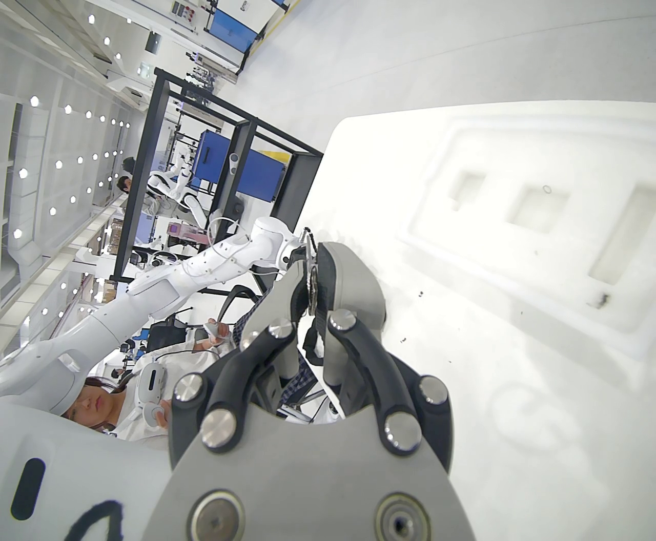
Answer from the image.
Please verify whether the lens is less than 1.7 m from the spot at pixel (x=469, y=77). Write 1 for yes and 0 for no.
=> 1
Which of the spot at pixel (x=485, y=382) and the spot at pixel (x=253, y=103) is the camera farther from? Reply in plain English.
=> Of the two, the spot at pixel (x=485, y=382) and the spot at pixel (x=253, y=103), the farther is the spot at pixel (x=253, y=103).
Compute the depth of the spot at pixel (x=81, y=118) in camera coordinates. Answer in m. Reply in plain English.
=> Along the camera's viewing axis, the spot at pixel (x=81, y=118) is 3.972 m out.
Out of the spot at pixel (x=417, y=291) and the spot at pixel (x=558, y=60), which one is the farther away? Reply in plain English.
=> Of the two, the spot at pixel (x=417, y=291) and the spot at pixel (x=558, y=60), the farther is the spot at pixel (x=558, y=60).
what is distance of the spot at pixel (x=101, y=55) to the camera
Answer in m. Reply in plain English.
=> In this image, the depth of the spot at pixel (x=101, y=55) is roughly 3.950 m.
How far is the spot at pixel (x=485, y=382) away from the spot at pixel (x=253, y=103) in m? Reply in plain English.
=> In the real scene, the spot at pixel (x=485, y=382) and the spot at pixel (x=253, y=103) are separated by 4.330 m, point to point.
